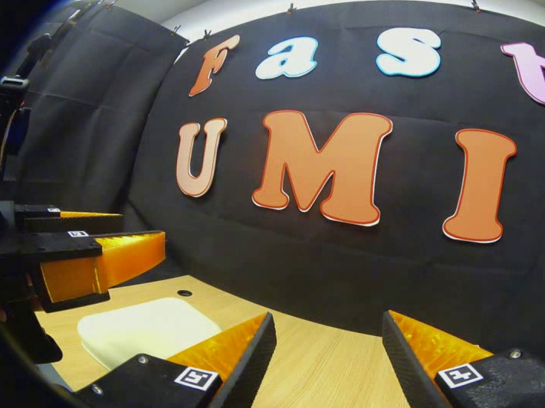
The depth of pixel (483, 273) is 15.6 inches.
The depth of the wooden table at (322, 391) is 13.9 inches.
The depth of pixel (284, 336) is 22.9 inches.
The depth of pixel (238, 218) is 29.2 inches.
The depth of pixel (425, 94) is 18.1 inches.
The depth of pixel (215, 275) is 32.3 inches.
